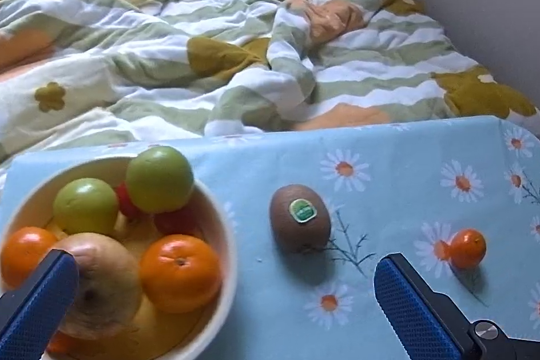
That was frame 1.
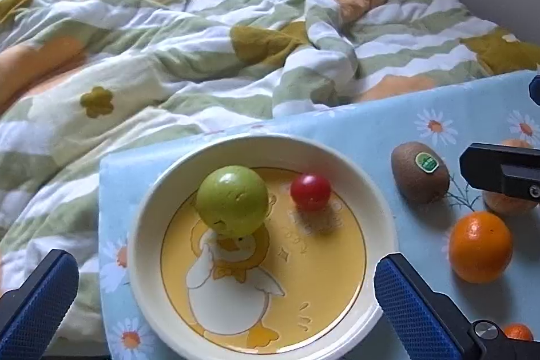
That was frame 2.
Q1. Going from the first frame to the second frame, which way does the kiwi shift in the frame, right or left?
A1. right

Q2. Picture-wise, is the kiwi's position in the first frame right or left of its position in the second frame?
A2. left

